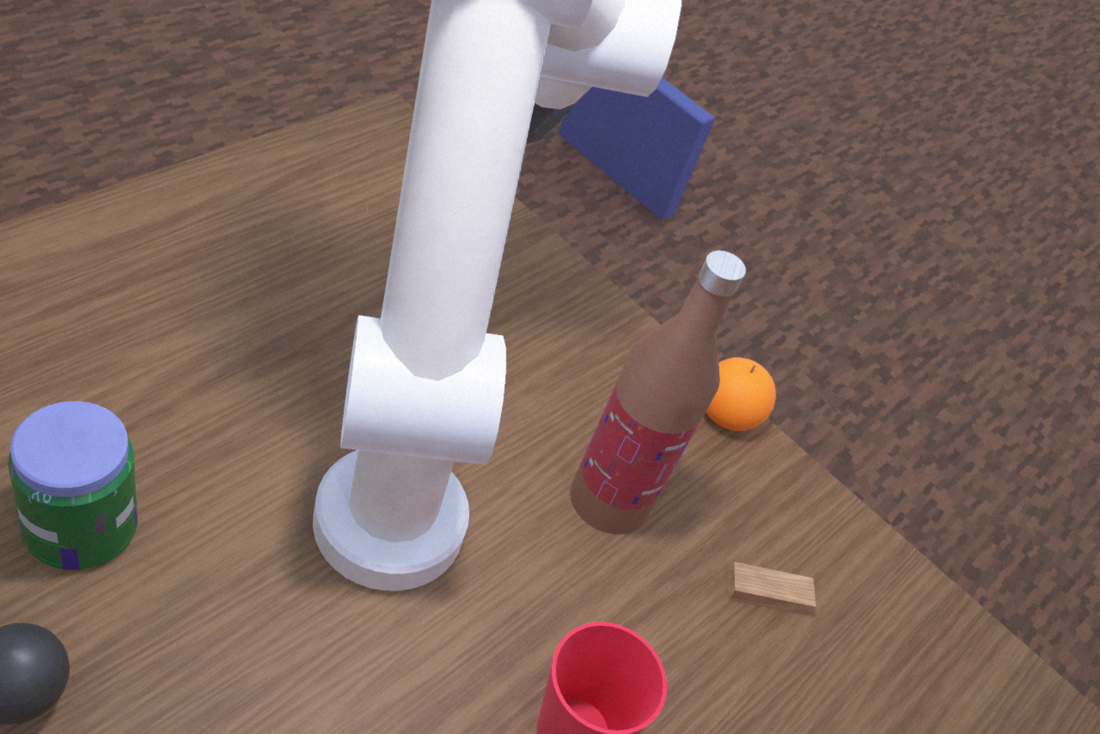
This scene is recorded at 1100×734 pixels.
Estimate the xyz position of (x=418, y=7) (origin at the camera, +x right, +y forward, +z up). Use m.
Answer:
(-0.384, 3.198, 1.047)

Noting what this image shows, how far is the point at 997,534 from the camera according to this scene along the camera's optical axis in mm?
2384

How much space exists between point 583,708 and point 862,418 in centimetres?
179.8

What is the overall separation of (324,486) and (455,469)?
0.133 m

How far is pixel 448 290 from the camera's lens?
0.726 meters

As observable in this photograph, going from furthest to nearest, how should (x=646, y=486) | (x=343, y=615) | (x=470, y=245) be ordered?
1. (x=646, y=486)
2. (x=343, y=615)
3. (x=470, y=245)

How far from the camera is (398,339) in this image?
0.749 meters

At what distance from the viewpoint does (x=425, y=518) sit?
877 mm

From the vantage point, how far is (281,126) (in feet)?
8.856

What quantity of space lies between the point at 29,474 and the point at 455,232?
1.127ft

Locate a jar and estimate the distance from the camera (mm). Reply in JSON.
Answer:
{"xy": [74, 485], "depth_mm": 764}

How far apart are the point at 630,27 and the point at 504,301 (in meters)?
0.435

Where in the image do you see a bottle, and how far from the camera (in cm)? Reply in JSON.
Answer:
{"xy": [656, 406], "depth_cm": 85.7}

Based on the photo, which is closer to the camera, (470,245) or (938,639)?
(470,245)

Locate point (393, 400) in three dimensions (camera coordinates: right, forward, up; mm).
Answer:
(-107, 752, -23)

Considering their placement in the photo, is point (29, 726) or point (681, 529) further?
point (681, 529)

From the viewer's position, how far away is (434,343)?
29.29 inches

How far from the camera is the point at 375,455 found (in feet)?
2.675

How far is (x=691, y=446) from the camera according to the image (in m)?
1.077
